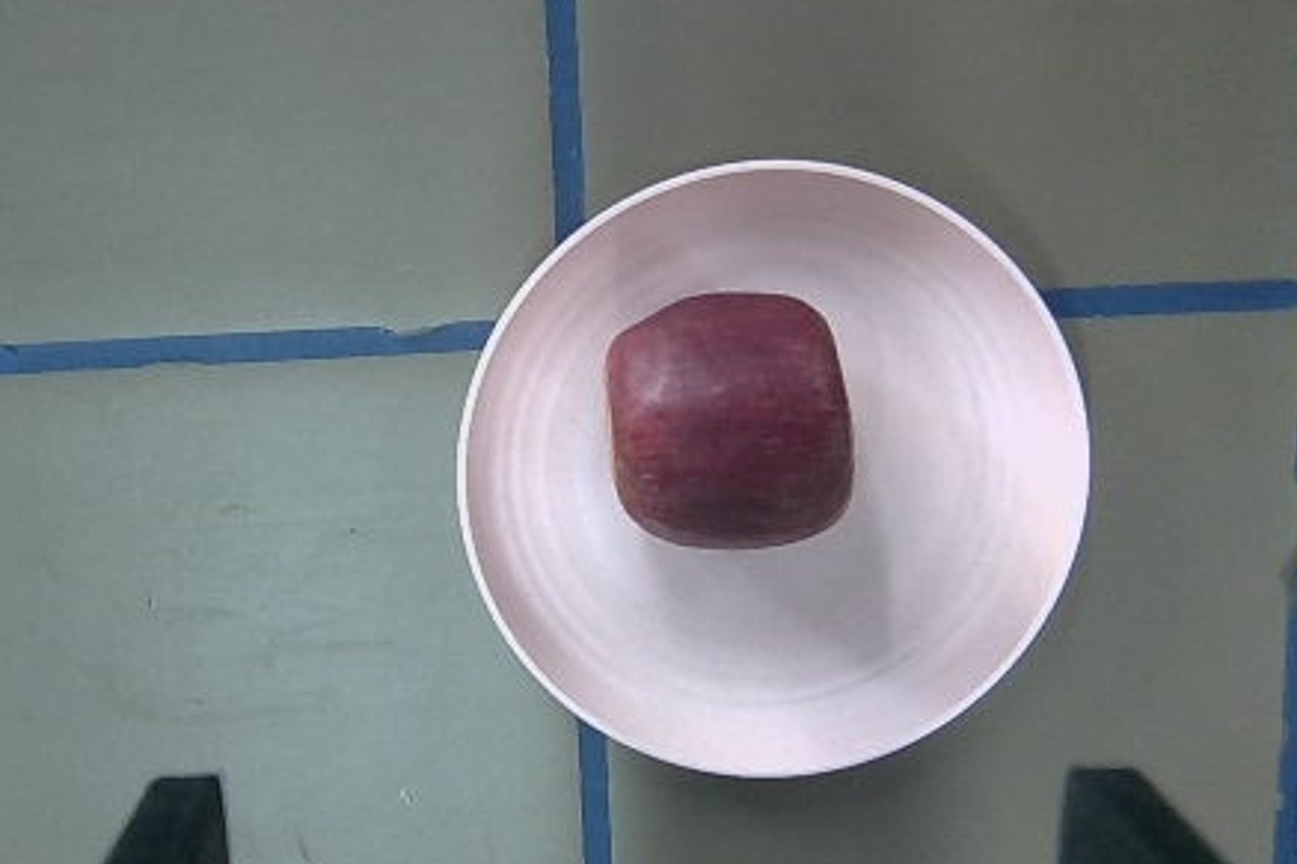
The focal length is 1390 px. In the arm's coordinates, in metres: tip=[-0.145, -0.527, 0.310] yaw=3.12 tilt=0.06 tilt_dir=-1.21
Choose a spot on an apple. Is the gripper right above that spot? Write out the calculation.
Apple: pixel (728, 423)
Going straight down, the gripper lands at: (619, 480)
Gap right in the image: about 0.030 m
Gap up in the image: about 0.017 m
Image right, in the arm's axes = (cos(yaw), sin(yaw)) = (cos(3.12), sin(3.12)) = (-1.000, 0.022)
Image up, in the arm's axes = (-sin(yaw), cos(yaw)) = (-0.022, -1.000)
Move = gap right * image right + gap up * image up = 0.030 * (-1.000, 0.022) + 0.017 * (-0.022, -1.000) = (-0.030, -0.016) m
New position = tip + move = (-0.145, -0.527) + (-0.030, -0.016) = (-0.175, -0.543) m
Length of the move = sqrt((-0.030)^2 + (-0.016)^2) = 0.034 m
Lined up (within 0.02 m)? 0.034 >= 0.02, so no
